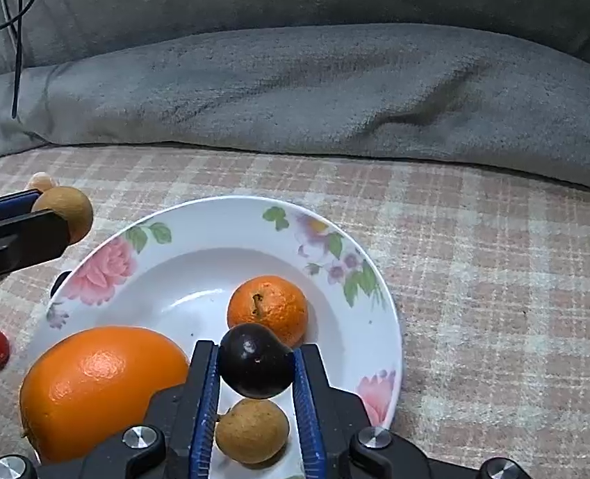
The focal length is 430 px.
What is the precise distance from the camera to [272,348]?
117 mm

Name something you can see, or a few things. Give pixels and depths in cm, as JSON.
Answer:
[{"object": "small orange", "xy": [269, 311], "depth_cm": 17.9}, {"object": "big orange", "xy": [103, 389], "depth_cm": 12.9}, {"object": "checked bed cover", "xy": [526, 330], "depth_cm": 19.0}, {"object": "dark plum", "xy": [255, 368], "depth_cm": 11.4}]

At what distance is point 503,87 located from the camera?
0.230 m

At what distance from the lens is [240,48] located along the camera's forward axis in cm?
28.0

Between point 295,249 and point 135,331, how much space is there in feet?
0.289

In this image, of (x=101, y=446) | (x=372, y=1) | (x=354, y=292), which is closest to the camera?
(x=101, y=446)

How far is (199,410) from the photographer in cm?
8.6

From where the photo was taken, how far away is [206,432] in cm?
8.3

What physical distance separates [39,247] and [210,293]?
10.4 cm

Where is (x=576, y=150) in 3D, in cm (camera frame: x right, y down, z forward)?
(17.6, -5.5, 22.1)

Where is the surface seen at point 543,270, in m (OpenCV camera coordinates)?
(0.138, 0.016, 0.209)

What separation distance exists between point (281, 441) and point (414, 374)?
70 millimetres

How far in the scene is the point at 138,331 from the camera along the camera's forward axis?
6.29 inches

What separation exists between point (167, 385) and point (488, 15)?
0.279m

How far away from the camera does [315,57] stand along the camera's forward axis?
26.6 centimetres

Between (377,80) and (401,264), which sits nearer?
(401,264)

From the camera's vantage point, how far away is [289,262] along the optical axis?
0.212 meters
